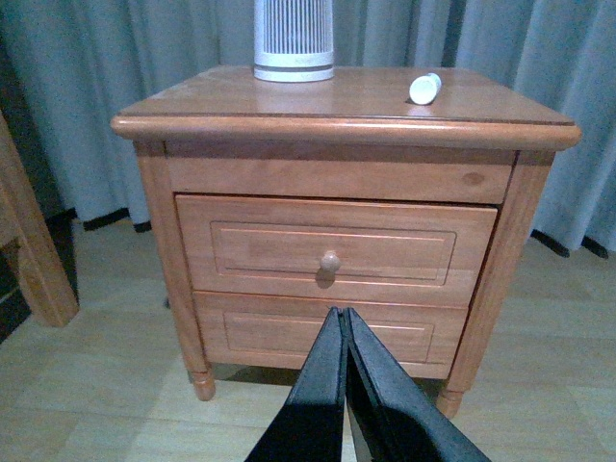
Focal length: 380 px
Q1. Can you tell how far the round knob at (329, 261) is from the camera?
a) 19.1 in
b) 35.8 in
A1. a

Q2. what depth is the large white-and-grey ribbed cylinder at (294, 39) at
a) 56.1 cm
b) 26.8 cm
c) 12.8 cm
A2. a

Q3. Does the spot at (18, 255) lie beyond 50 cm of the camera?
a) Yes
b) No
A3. a

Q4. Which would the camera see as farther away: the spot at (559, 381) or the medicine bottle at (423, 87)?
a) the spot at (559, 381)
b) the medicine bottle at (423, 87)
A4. a

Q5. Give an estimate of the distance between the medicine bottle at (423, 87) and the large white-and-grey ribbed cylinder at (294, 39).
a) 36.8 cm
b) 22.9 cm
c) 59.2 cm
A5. b

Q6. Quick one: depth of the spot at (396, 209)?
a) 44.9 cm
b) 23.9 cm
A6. a

